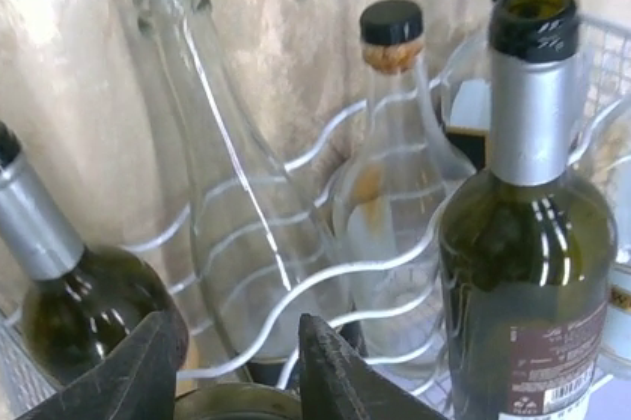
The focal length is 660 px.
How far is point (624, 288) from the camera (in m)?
0.317
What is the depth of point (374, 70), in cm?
31.0
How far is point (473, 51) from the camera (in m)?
0.378
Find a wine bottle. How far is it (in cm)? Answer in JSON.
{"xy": [527, 222], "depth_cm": 26.4}
